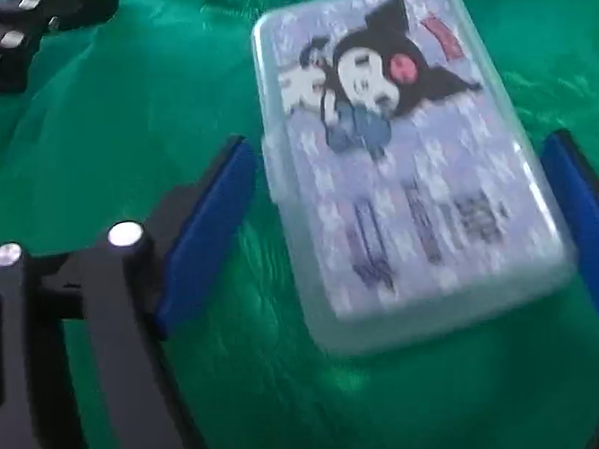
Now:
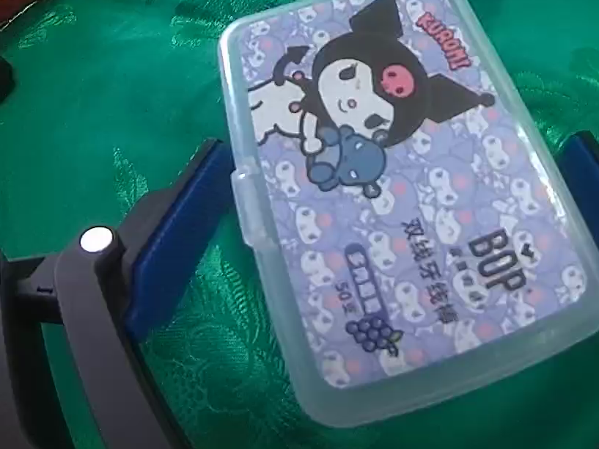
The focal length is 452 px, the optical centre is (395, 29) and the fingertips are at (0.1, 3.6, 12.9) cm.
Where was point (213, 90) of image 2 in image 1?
[242, 70]
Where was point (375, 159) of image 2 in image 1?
[382, 130]
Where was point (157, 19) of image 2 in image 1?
[188, 7]
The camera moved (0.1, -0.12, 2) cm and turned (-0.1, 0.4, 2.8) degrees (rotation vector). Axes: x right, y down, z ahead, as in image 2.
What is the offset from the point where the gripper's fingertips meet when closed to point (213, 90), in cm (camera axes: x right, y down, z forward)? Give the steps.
Match in image 1: (242, 70)
Lens distortion: too large to triangulate
Depth ~ 12.4 cm
Right of the camera ~ -5.3 cm
Down from the camera ~ 1.8 cm
From the fingertips = (right, down, depth) - fingertips = (-5.3, 1.8, 12.4) - (0.1, 3.6, 12.9) = (-5.4, -1.8, -0.5) cm
Would closing now pinch that exact spot? no
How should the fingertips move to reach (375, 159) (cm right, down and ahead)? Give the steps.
Match in image 1: (382, 130)
Lens distortion: too large to triangulate
Depth ~ 7.9 cm
Right of the camera = (x - centre x) * depth / focal length = (375 - 395) * 7.9 / 452 = -0.3 cm
Down from the camera = (y - centre y) * depth / focal length = (159 - 29) * 7.9 / 452 = 2.3 cm
From the fingertips = (right, down, depth) - fingertips = (-0.3, 2.3, 7.9) - (0.1, 3.6, 12.9) = (-0.4, -1.3, -5.0) cm
Would closing now pinch that exact spot? no
